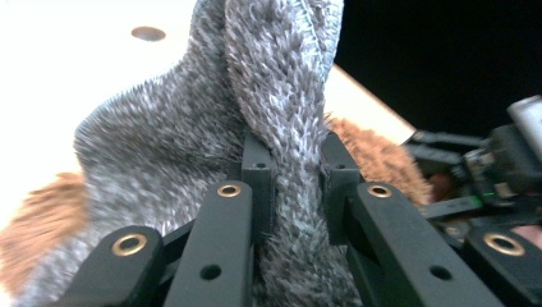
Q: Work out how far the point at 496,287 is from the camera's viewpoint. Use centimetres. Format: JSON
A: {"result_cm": 5.3}
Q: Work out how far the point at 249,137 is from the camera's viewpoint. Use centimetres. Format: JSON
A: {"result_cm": 10.4}
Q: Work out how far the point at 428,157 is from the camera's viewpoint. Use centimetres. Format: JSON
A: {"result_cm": 24.0}
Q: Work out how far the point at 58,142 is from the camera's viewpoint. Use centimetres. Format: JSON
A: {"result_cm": 25.0}
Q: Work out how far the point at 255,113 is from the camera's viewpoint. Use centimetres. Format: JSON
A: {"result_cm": 9.8}
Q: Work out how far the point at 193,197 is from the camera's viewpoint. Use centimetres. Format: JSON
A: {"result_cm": 14.1}
